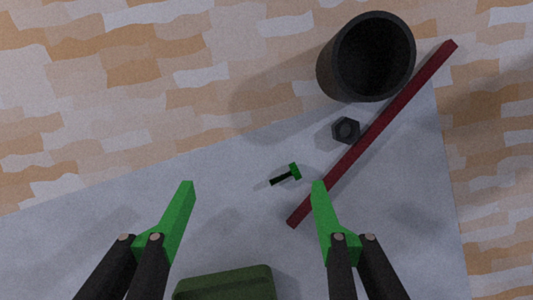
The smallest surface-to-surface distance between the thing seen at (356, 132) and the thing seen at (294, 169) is 36 mm.
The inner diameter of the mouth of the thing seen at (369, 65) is 44 mm.
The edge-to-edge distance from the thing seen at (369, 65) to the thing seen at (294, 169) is 56 mm.
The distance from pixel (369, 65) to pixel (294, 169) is 94 mm.
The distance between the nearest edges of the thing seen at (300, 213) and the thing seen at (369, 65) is 19 mm.
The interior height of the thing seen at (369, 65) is 38 mm.
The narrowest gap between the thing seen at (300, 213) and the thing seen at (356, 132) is 4 mm.
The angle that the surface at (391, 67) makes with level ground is 89°.
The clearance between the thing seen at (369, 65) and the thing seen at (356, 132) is 11 mm.
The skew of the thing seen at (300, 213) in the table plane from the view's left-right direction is 51°.
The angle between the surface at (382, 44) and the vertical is 1°.
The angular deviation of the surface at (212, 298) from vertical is 90°.
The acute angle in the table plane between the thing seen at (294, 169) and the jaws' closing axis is 26°.
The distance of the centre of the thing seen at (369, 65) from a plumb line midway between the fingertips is 110 mm.
